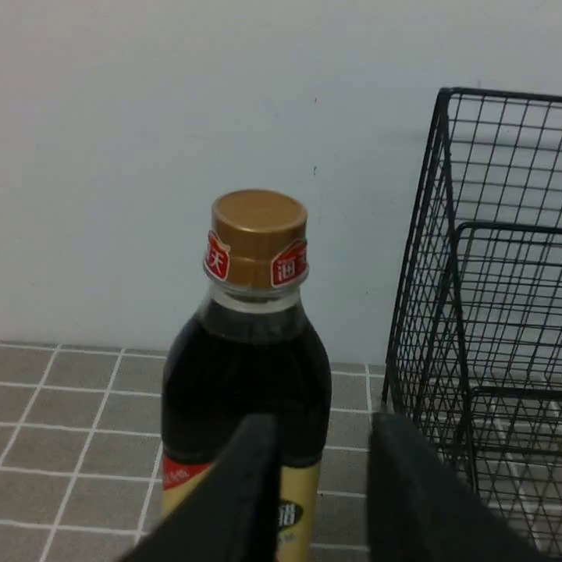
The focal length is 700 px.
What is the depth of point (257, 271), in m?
0.22
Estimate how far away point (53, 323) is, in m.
0.54
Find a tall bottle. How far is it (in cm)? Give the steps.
Position in the image: (248, 364)
Opposite edges: (166, 364), (330, 382)
Size in the image = √((330 − 166)² + (382 − 364)²) = 165 px
Real size ≈ 5.8 cm
Depth = focal length × real size ÷ size in the image = 700 × 5.8 ÷ 165 = 24.6 cm
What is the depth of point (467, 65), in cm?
45.0
